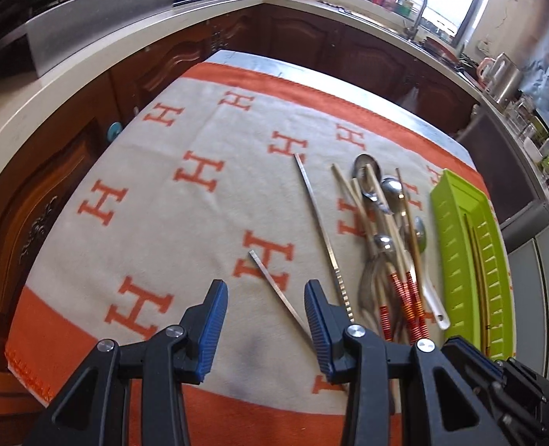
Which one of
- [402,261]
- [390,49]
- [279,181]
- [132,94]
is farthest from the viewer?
[390,49]

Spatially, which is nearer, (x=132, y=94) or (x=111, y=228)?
(x=111, y=228)

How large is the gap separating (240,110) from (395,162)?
0.778ft

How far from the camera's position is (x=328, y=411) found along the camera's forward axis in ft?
0.480

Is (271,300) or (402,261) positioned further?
(402,261)

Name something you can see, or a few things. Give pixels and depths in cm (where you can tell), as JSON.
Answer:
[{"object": "pale counter", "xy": [59, 89]}, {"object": "short metal chopstick", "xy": [277, 284], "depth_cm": 19.5}, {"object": "white spoon", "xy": [435, 307], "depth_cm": 18.7}, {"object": "long metal chopstick", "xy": [321, 227], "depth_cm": 23.1}]

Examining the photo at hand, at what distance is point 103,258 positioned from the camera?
0.170 metres

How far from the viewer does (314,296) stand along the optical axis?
0.344ft

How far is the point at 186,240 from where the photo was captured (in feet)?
0.648

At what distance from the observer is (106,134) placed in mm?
312

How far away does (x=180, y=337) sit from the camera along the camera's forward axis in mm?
73

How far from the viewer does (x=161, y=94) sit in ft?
0.981

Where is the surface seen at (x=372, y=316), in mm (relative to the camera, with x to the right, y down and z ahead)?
(91, 86, 196)

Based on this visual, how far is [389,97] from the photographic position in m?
0.903

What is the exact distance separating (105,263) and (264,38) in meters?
1.053

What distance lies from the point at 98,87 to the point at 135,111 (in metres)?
0.124

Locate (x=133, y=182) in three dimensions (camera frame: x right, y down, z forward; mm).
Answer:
(-144, -42, 214)

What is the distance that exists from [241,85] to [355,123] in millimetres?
194
